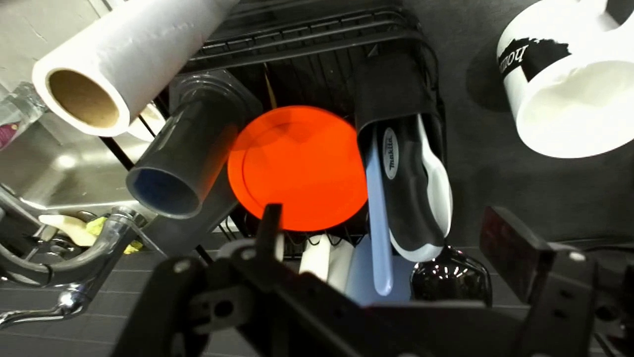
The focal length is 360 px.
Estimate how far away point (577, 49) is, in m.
0.236
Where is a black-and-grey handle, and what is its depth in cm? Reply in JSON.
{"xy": [410, 203], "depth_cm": 25.2}
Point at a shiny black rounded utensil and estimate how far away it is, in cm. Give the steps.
Pixel: (450, 277)
Opposite edges: (412, 271), (490, 277)
Span in the image = √((490 − 412)² + (277 − 271)²) = 78 px
Real span ≈ 5.5 cm
Depth = focal length × real span ÷ span in the image = 360 × 5.5 ÷ 78 = 25.4 cm
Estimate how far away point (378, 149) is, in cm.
28.2
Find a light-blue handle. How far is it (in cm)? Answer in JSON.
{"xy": [379, 228], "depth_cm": 25.3}
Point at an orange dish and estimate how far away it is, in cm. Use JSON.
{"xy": [302, 169], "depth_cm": 40.5}
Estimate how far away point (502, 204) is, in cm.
48.2
